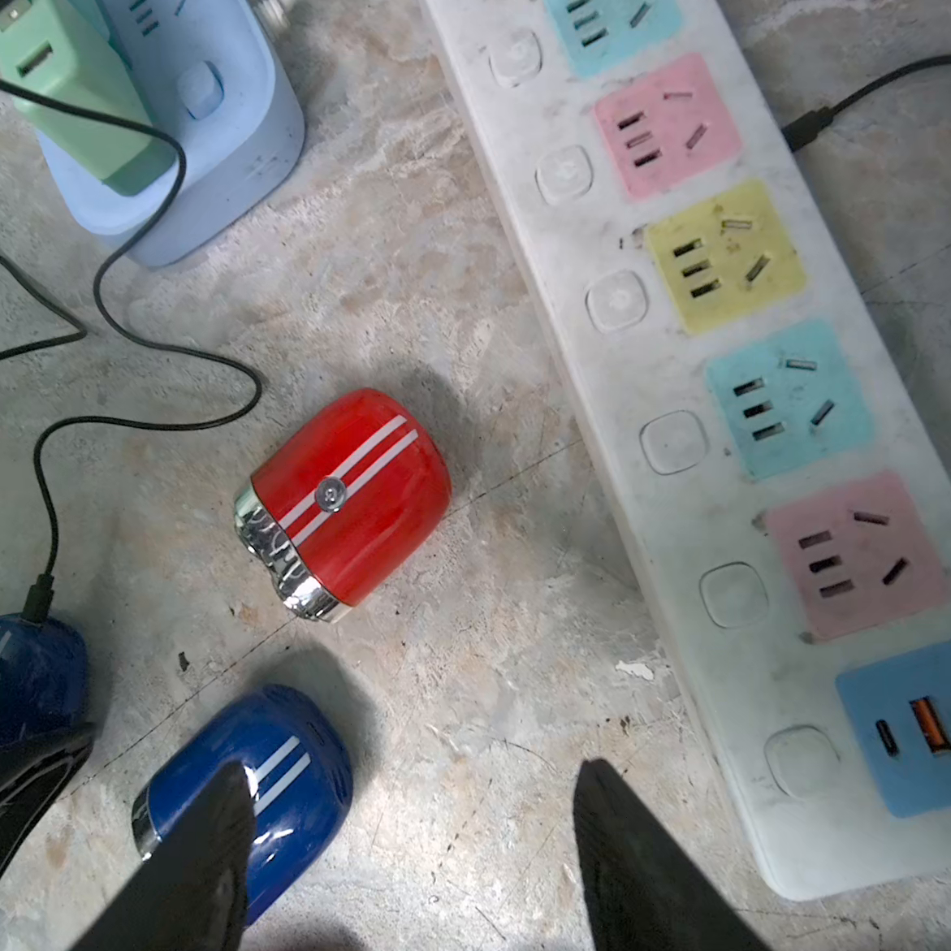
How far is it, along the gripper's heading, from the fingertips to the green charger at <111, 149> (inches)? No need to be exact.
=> 6
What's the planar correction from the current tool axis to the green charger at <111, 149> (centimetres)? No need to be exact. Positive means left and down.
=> 10, -10
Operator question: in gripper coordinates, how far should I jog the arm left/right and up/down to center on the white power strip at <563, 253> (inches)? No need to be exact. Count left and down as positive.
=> -2, -3
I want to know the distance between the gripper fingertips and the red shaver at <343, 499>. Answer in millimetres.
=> 94
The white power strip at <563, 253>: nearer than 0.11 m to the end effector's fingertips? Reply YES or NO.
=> NO
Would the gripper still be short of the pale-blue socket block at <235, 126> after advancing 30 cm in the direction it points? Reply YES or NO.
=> NO
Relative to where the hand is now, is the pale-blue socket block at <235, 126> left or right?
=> left
